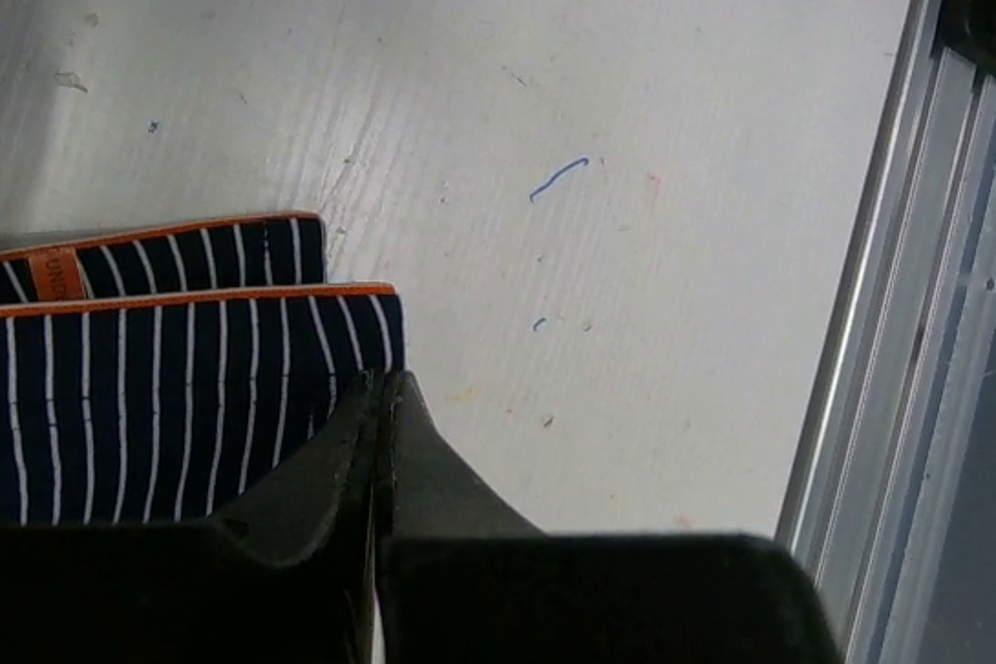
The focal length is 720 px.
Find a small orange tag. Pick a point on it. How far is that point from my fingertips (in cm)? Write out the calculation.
Where the fingertips would meet: pixel (389, 381), depth ≈ 14.8 cm
Small orange tag: pixel (53, 266), depth ≈ 15.7 cm
Ahead = object depth − fingertip depth = 15.7 − 14.8 = 0.9 cm
Right of the fingertips ≈ -7.5 cm
Down from the fingertips ≈ -2.4 cm
Distance = √(ahead² + right² + down²) = √(0.9² + (-7.5)² + (-2.4)²) = 7.9 cm
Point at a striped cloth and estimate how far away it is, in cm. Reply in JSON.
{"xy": [81, 412], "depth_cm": 15.3}
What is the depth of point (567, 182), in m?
0.22
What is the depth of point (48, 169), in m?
0.16
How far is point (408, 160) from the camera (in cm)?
19.7
